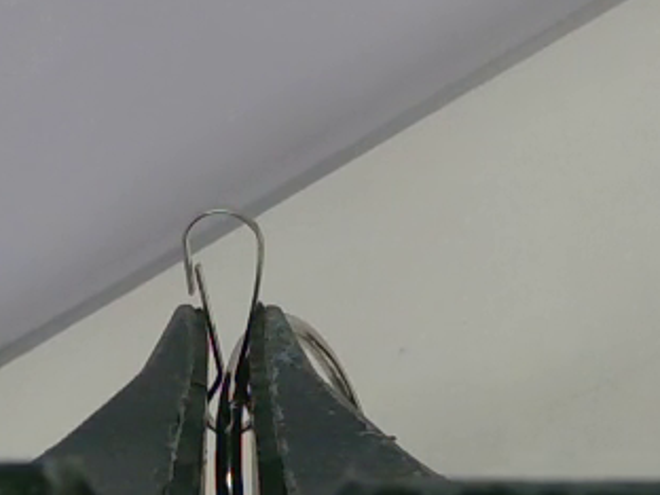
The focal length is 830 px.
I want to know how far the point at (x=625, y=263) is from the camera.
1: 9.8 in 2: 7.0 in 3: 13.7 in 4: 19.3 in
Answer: 4
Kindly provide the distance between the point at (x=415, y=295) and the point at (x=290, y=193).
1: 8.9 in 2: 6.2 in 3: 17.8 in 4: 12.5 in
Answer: 2
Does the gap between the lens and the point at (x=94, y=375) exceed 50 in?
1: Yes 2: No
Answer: 2
